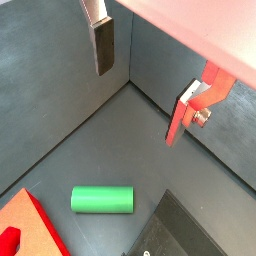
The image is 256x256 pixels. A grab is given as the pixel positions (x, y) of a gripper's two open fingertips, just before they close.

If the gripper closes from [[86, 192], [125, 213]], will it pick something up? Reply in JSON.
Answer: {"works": false, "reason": "too_narrow"}

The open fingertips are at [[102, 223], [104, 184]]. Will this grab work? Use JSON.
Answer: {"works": true}

